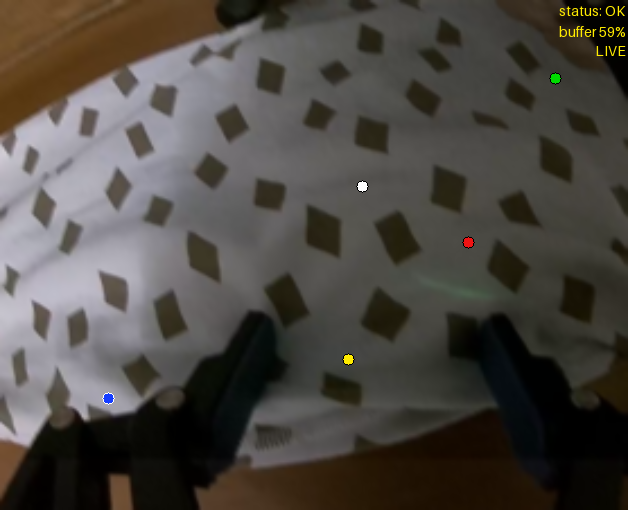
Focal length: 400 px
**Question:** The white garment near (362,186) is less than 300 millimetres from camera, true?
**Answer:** Yes

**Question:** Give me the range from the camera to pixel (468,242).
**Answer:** Somewhere near 122 millimetres.

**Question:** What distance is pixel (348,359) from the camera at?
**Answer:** The depth is 121 millimetres.

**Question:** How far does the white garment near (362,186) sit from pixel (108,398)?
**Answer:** Roughly 126 millimetres.

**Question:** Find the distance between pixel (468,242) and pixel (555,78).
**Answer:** 88 millimetres

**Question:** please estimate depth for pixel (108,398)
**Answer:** Maybe 132 millimetres.

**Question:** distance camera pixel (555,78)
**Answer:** Looks like 133 millimetres.

